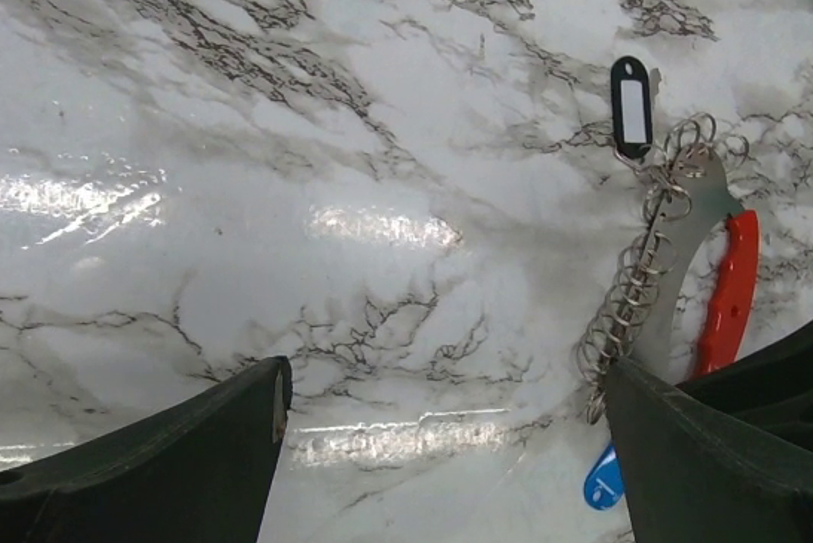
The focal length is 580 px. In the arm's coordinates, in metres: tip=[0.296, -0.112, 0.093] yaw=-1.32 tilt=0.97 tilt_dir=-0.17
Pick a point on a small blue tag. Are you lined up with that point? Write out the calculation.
Small blue tag: at (599, 479)
Where the gripper would land if lowered vertically: (344, 344)
Gap right in the picture ≈ 0.128 m
Gap up in the picture ≈ -0.073 m
Picture right, in the arm's axes = (cos(yaw), sin(yaw)) = (cos(-1.32), sin(-1.32)) = (0.248, -0.969)
Picture up, in the arm's axes = (-sin(yaw), cos(yaw)) = (0.969, 0.248)
Move = gap right × picture right + gap up × picture up = 0.128 × (0.248, -0.969) + (-0.073) × (0.969, 0.248) = (-0.039, -0.142) m
Goal = tip + move = (0.296, -0.112) + (-0.039, -0.142) = (0.257, -0.254) m
Length of the move = √((-0.039)² + (-0.142)²) = 0.147 m
Lined up (within 0.02 m)? 0.147 ≥ 0.02, so no
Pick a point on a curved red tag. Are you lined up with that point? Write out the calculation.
Curved red tag: at (729, 292)
Where the gripper would land if lowered vertically: (344, 344)
Gap right in the picture ≈ 0.213 m
Gap up in the picture ≈ 0.019 m
Picture right, in the arm's axes = (cos(yaw), sin(yaw)) = (cos(-1.32), sin(-1.32)) = (0.248, -0.969)
Picture up, in the arm's axes = (-sin(yaw), cos(yaw)) = (0.969, 0.248)
Move = gap right × picture right + gap up × picture up = 0.213 × (0.248, -0.969) + 0.019 × (0.969, 0.248) = (0.071, -0.202) m
Goal = tip + move = (0.296, -0.112) + (0.071, -0.202) = (0.367, -0.314) m
Length of the move = √(0.071² + (-0.202)²) = 0.214 m
Lined up (within 0.02 m)? 0.214 ≥ 0.02, so no
